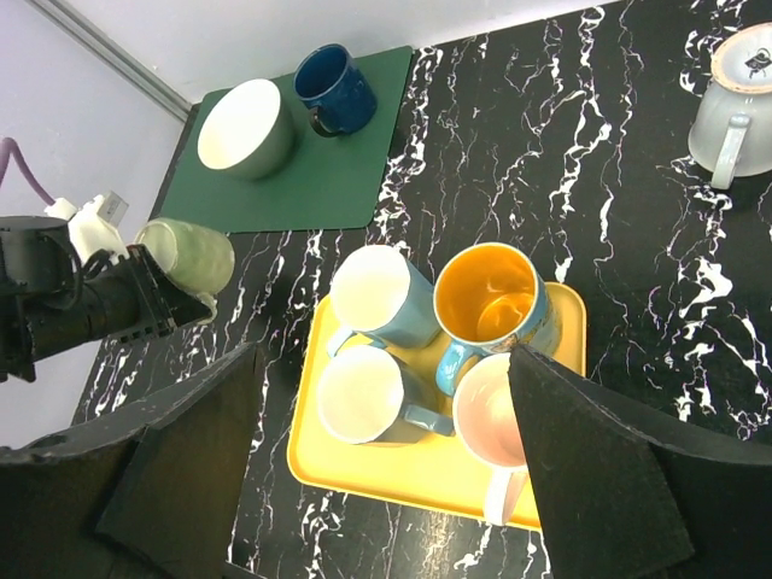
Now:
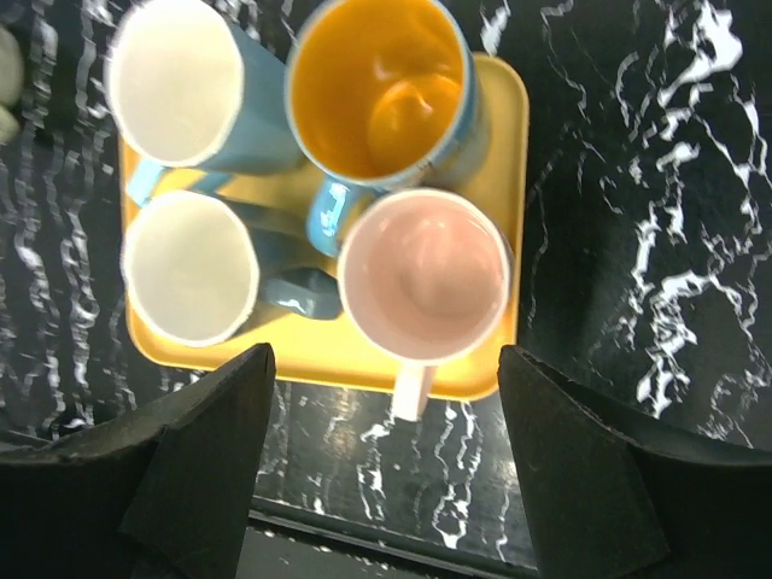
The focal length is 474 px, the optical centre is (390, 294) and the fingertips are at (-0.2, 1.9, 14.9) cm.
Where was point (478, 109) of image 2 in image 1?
[547, 308]
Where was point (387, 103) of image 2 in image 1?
[492, 307]
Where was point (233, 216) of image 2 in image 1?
[392, 360]
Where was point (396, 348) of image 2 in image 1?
[490, 457]
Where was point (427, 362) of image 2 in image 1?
[513, 469]
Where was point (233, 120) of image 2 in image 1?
[399, 306]
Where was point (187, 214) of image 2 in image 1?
[363, 358]
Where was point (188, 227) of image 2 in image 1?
[362, 366]
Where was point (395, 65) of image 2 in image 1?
[498, 286]
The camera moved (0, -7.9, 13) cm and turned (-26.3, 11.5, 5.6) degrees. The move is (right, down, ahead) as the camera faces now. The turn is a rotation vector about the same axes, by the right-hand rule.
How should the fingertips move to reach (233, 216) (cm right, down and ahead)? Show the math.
Match in image 1: (392, 360)
Lens distortion: small
Without the rotation = (392, 360) rotated by (26.3, -11.5, -5.6) degrees = (288, 140)
Disparity in y = 140 - 216 = -76 px
Pixels from centre = 140 - 294 = -154 px
Depth = (focal length * move down - pixels from centre * move ahead) / disparity = (474 * (-7.9) - (-154) * 13) / (-76) = (-3744.6 - (-2002)) / (-76) = -1742.6 / (-76) = 22.9 cm
Right of the camera = (x - centre x) * depth / focal length = (233 - 390) * 22.9 / 474 = -7.6 cm
Down from the camera = (y - centre y) * depth / focal length = (216 - 294) * 22.9 / 474 = -3.8 cm
From the fingertips = (right, down, depth) - fingertips = (-7.6, -3.8, 22.9) - (-0.2, 1.9, 14.9) = (-7.4, -5.7, 8.0) cm
Between the fingers? no
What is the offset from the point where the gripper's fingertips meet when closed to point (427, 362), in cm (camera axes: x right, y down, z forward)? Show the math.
Match in image 1: (513, 469)
Lens distortion: small
Without the rotation = (513, 469) rotated by (26.3, -11.5, -5.6) degrees = (415, 235)
Disparity in y = 235 - 362 = -127 px
Pixels from centre = 235 - 294 = -59 px
Depth = (focal length * move down - pixels from centre * move ahead) / disparity = (474 * (-7.9) - (-59) * 13) / (-127) = (-3744.6 - (-767)) / (-127) = -2977.6 / (-127) = 23.4 cm
Right of the camera = (x - centre x) * depth / focal length = (427 - 390) * 23.4 / 474 = 1.8 cm
Down from the camera = (y - centre y) * depth / focal length = (362 - 294) * 23.4 / 474 = 3.4 cm
From the fingertips = (right, down, depth) - fingertips = (1.8, 3.4, 23.4) - (-0.2, 1.9, 14.9) = (2.0, 1.5, 8.5) cm
Between the fingers? no
